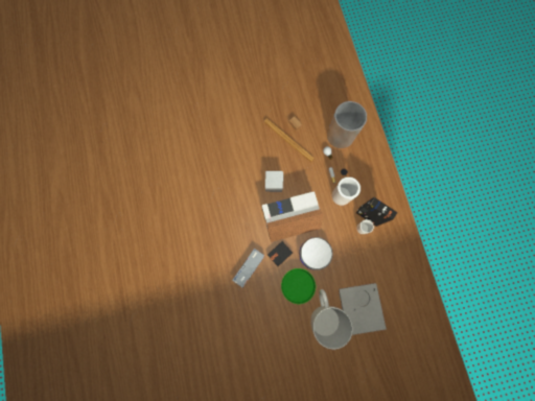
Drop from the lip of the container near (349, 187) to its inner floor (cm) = 8
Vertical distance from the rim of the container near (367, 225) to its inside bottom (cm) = 4
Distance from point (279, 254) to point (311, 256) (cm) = 9
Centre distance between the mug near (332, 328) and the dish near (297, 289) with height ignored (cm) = 11
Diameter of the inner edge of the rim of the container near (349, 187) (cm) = 5
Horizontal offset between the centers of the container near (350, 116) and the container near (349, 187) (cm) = 18
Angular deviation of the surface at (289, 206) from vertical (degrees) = 90
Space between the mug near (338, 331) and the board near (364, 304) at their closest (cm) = 1
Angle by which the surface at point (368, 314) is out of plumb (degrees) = 90
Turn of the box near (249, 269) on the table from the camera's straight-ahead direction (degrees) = 35
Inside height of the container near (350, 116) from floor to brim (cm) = 12
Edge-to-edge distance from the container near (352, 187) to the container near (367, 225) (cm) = 6
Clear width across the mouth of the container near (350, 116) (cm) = 8
